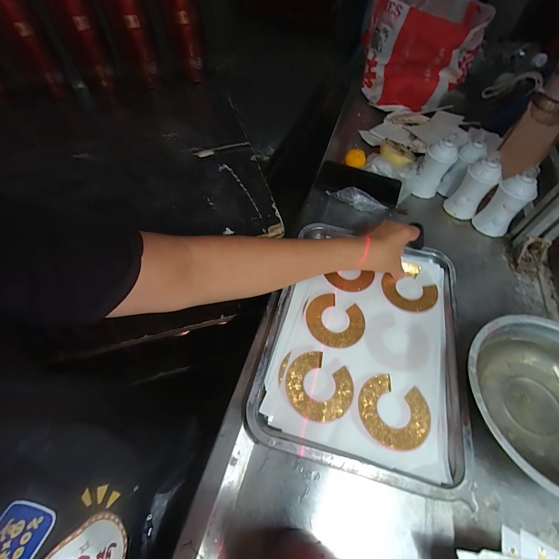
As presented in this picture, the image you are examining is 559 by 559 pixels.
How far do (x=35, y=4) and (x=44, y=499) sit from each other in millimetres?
837

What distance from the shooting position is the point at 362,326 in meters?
0.413

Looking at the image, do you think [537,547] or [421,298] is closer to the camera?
[537,547]

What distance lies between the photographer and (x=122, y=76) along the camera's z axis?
0.736 m

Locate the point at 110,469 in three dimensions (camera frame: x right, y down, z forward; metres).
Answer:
(-0.127, 0.143, 0.216)

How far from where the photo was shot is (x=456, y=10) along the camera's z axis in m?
0.748

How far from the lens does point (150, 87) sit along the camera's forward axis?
0.721 m

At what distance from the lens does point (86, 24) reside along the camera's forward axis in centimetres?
62.1

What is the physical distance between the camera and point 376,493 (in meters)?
0.311

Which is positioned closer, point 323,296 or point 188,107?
point 323,296

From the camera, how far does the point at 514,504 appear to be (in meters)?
0.311

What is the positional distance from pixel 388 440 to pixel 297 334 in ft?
0.535

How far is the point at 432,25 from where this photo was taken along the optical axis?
66.0cm

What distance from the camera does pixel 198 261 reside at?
316 millimetres

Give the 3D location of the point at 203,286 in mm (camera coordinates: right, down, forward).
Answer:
(-85, 8, 324)

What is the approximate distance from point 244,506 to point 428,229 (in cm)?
51.8

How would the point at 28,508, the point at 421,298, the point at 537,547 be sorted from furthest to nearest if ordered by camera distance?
1. the point at 421,298
2. the point at 537,547
3. the point at 28,508

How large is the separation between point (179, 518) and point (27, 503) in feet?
0.708

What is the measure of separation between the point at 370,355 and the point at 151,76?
0.789m

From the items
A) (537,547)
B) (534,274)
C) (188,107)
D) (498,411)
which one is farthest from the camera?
(188,107)

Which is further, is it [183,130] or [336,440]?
[183,130]

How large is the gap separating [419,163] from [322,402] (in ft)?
1.635

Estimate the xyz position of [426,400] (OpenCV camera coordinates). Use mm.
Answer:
(184, 151, 358)
